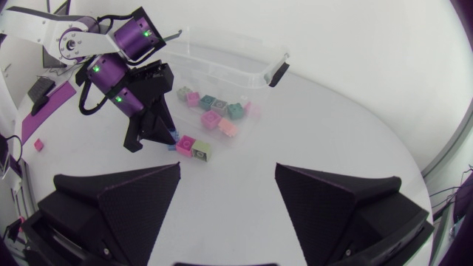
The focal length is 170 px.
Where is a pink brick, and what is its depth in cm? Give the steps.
Position in the image: (185, 144)
Edge pixels: (182, 154), (188, 136)
Size in pixels = √((188 − 182)² + (154 − 136)²) = 19 px
Physical size ≈ 3.7 cm
Depth = focal length × physical size / size in pixels = 170 × 3.7 / 19 = 33.1 cm
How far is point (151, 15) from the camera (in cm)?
75.2
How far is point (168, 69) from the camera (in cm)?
22.4
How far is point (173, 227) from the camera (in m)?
0.217
